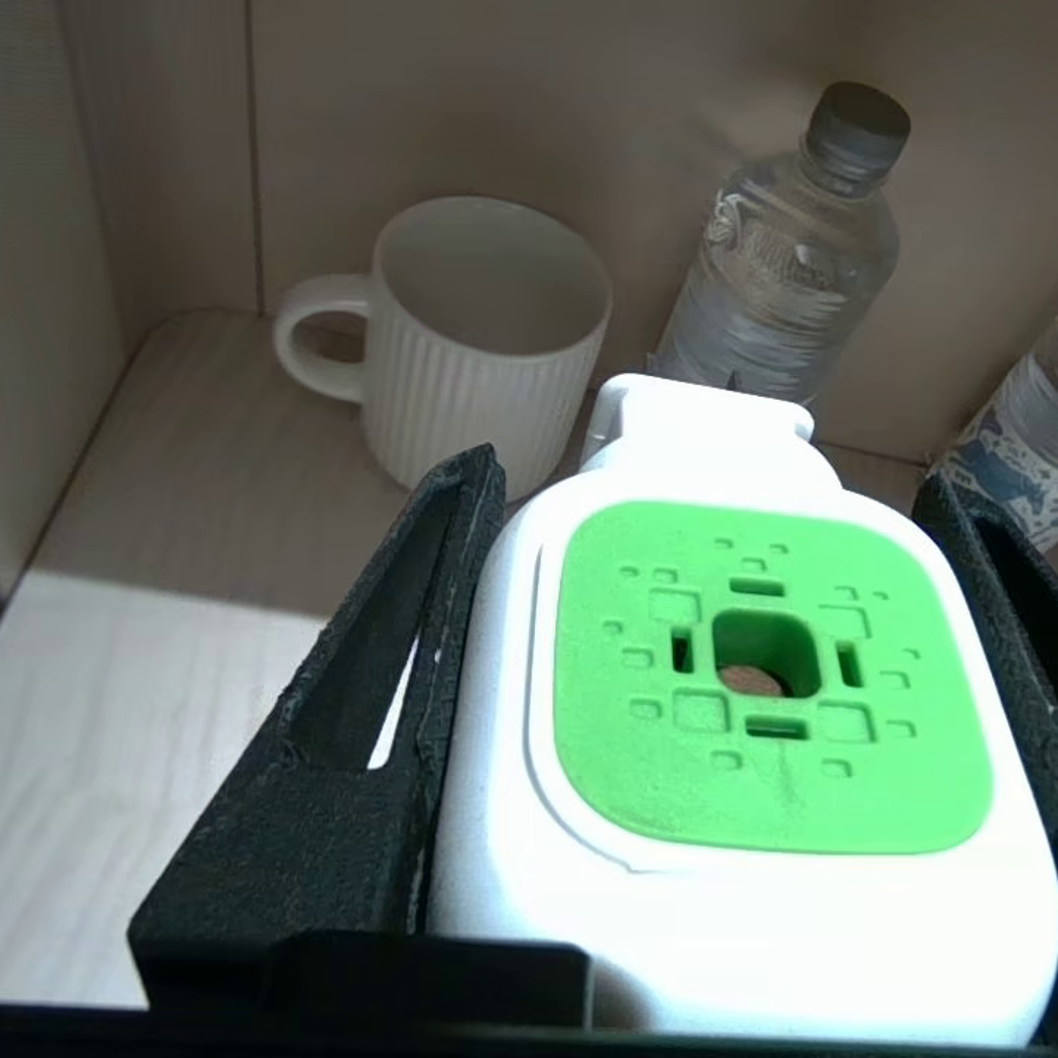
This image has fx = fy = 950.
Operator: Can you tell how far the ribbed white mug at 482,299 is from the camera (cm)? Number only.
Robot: 38.5
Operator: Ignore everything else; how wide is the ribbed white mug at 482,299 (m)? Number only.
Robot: 0.116
